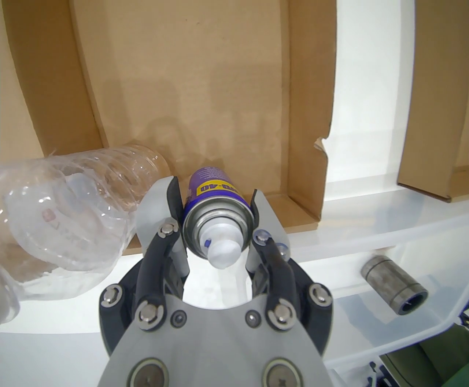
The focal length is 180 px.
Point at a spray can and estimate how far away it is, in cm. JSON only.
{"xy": [218, 219], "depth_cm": 10.1}
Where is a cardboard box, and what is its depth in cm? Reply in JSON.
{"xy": [230, 85], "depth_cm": 17.1}
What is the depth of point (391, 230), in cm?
13.6
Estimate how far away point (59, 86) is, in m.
0.135
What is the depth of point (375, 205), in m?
0.190
